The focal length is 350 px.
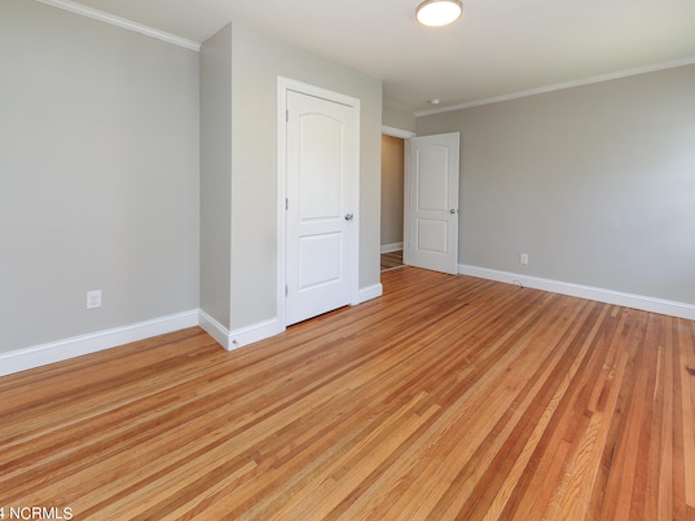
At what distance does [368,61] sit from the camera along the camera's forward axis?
3298 mm

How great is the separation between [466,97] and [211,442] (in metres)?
4.59

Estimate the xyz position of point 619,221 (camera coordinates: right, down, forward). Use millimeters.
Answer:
(2937, -420, 3615)

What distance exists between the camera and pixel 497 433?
170cm

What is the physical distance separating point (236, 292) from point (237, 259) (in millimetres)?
260

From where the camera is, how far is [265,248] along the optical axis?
2938 millimetres

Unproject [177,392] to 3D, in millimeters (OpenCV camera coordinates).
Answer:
(-1002, 787, 2171)

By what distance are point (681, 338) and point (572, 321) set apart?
0.81 metres

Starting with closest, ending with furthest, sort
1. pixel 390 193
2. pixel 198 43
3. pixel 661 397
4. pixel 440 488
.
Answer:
1. pixel 440 488
2. pixel 661 397
3. pixel 198 43
4. pixel 390 193

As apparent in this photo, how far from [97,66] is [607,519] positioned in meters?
3.80

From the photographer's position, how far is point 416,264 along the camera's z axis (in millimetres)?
5595

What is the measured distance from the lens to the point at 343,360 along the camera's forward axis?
254 centimetres

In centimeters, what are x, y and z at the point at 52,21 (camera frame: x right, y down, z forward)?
(-189, -154, 243)

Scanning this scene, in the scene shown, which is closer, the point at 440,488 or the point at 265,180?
the point at 440,488

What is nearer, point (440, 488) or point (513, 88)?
point (440, 488)

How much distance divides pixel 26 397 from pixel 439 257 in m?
4.54

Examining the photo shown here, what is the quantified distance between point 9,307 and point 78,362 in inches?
20.9

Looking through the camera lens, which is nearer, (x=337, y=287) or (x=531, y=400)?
(x=531, y=400)

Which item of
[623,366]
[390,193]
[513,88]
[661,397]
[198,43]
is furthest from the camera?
[390,193]

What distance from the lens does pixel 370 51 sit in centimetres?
307

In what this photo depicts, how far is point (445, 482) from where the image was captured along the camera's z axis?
1416mm

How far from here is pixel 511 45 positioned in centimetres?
290

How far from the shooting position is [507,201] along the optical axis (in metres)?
4.51
